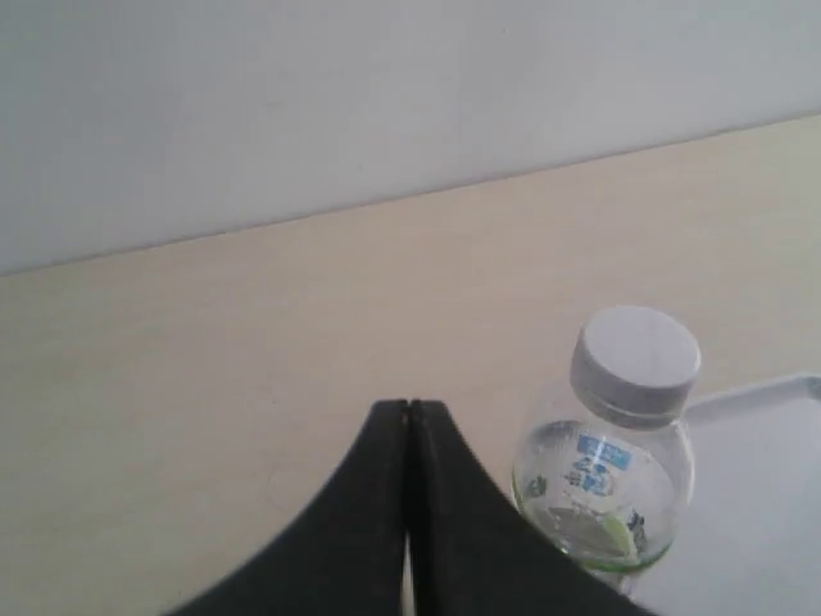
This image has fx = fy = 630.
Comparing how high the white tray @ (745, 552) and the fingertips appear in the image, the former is lower.
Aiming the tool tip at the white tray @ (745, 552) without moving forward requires 20.6 cm right and 22.3 cm down.
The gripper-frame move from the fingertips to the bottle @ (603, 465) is 7.5 cm right, 8.4 cm down and 10.8 cm forward.
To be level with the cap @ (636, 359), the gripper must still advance 8.6 cm.
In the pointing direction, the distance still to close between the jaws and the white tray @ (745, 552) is 20.8 cm.
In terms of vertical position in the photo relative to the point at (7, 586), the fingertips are further up.
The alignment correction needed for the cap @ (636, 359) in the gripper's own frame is 7.4 cm right and 2.6 cm down.
